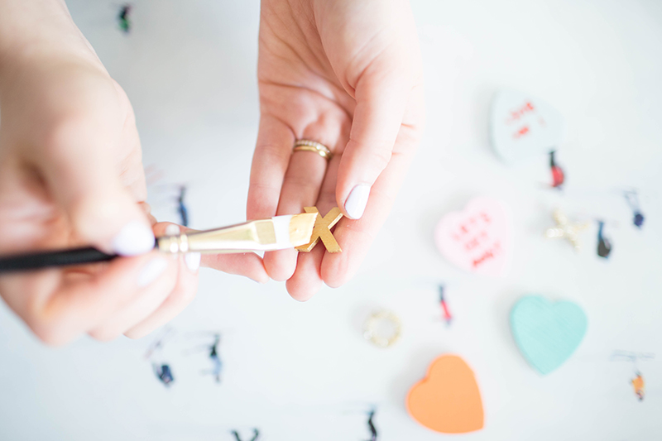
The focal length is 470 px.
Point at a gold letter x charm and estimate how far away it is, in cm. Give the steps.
Location: (323, 230)
Opposite edges: (309, 251), (331, 208)
Apparent size = √((331 - 309)² + (251 - 208)²) = 48 px
Real size ≈ 2.2 cm
Depth = focal length × real size / apparent size = 470 × 2.2 / 48 = 21.5 cm
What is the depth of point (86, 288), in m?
0.163
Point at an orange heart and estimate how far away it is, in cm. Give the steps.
Location: (447, 398)
Opposite edges: (436, 359), (458, 433)
Apparent size = √((458 - 436)² + (433 - 359)²) = 77 px
Real size ≈ 4.3 cm
Depth = focal length × real size / apparent size = 470 × 4.3 / 77 = 26.2 cm
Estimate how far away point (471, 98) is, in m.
0.293
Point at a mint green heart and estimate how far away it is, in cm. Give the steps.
Location: (547, 331)
Opposite edges: (515, 304), (572, 352)
Apparent size = √((572 - 515)² + (352 - 304)²) = 75 px
Real size ≈ 4.3 cm
Depth = focal length × real size / apparent size = 470 × 4.3 / 75 = 26.9 cm
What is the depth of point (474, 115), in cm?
29.2
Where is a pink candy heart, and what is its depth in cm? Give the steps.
Location: (477, 237)
Opposite edges: (441, 218), (510, 256)
Apparent size = √((510 - 441)² + (256 - 218)²) = 79 px
Real size ≈ 4.6 cm
Depth = focal length × real size / apparent size = 470 × 4.6 / 79 = 27.4 cm
